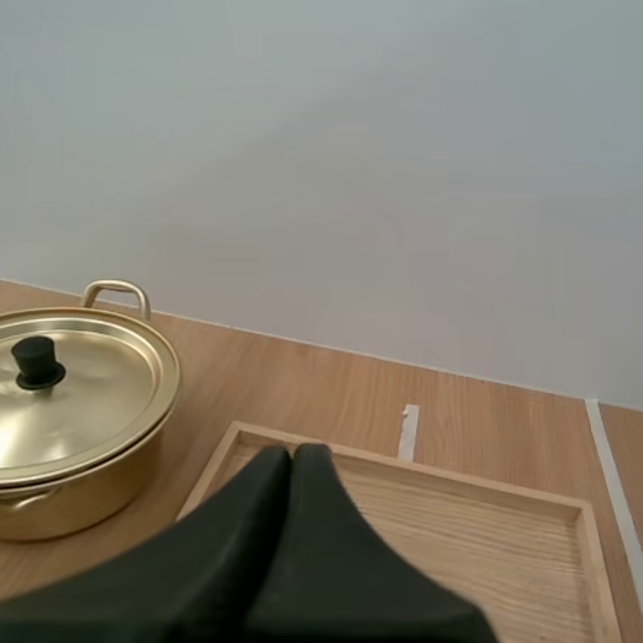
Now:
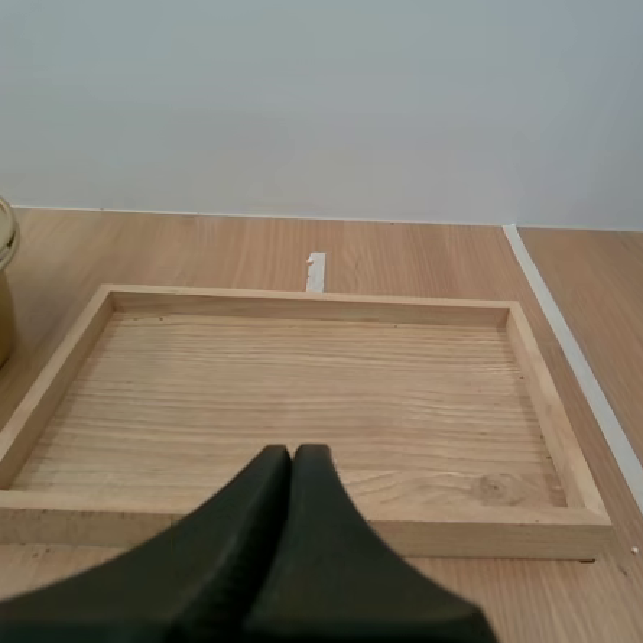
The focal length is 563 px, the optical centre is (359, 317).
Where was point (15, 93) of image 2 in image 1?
[185, 230]
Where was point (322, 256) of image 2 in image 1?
[417, 410]
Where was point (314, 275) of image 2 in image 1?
[407, 430]
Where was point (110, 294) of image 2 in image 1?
[239, 432]
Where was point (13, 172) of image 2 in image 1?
[168, 287]
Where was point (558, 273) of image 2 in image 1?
[632, 465]
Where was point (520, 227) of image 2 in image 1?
[602, 404]
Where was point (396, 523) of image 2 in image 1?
out of view
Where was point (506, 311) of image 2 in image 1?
[578, 510]
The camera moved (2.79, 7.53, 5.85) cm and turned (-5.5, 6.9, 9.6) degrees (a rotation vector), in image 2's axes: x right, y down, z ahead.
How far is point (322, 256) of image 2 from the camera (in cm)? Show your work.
Match in image 1: (417, 410)
Lens distortion: small
Corrected for the turn = (417, 410) rotated by (5.5, -6.9, -9.6) degrees = (359, 350)
Parallax in y = 350 − 256 = 94 px
Pixels from centre = 350 − 317 = 33 px
Depth = (focal length × move down − pixels from centre × move ahead) ÷ parallax = (563 × 7.53 − 33 × 5.85) ÷ 94 = (4239.39 − 193.05) ÷ 94 = 4046.34 ÷ 94 = 43.0 cm
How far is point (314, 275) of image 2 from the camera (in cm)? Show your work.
Match in image 1: (407, 430)
Lens distortion: small
Corrected for the turn = (407, 430) rotated by (5.5, -6.9, -9.6) degrees = (352, 371)
Parallax in y = 371 − 275 = 96 px
Pixels from centre = 371 − 317 = 54 px
Depth = (focal length × move down − pixels from centre × move ahead) ÷ parallax = (563 × 7.53 − 54 × 5.85) ÷ 96 = (4239.39 − 315.9) ÷ 96 = 3923.49 ÷ 96 = 40.9 cm
